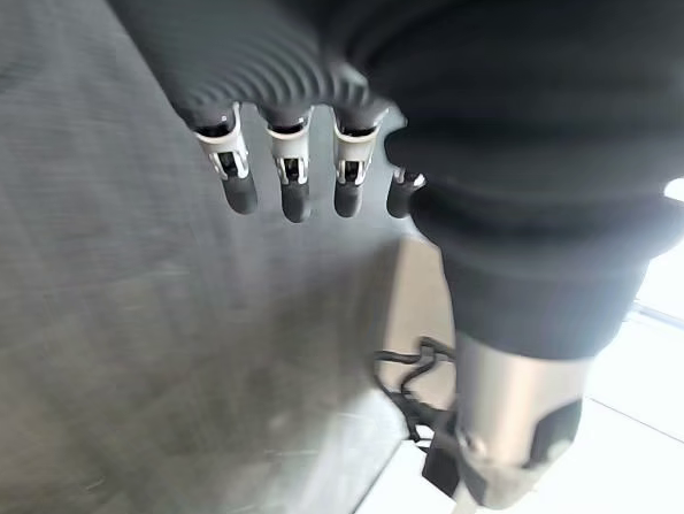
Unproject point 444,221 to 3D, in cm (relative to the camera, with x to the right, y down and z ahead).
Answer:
(1.9, -0.7, 6.7)

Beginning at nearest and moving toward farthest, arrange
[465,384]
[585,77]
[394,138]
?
[585,77] < [394,138] < [465,384]

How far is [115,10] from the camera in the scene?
0.068 metres

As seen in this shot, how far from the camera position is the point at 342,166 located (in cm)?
16.3

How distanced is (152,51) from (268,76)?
0.023 meters

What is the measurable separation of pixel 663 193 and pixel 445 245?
0.032 metres

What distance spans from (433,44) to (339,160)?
113 mm

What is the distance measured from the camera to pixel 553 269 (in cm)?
5.6

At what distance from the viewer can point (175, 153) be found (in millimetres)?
706

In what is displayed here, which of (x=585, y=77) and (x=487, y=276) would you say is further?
(x=487, y=276)

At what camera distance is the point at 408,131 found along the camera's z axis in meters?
0.063

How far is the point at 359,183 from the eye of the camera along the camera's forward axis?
0.171 metres

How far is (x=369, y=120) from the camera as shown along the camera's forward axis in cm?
11.1

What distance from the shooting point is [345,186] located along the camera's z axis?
17.1cm

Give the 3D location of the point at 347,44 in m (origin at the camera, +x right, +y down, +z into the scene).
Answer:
(0.001, -0.035, 0.063)

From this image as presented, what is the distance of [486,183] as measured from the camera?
5.3 cm

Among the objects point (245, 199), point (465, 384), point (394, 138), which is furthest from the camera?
point (245, 199)

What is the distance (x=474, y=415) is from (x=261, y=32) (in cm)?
10.1

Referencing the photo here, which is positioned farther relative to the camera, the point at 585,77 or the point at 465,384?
the point at 465,384

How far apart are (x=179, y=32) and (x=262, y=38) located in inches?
0.64

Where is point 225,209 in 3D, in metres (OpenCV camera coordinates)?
(-0.270, -0.108, 0.838)

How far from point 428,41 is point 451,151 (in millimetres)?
15
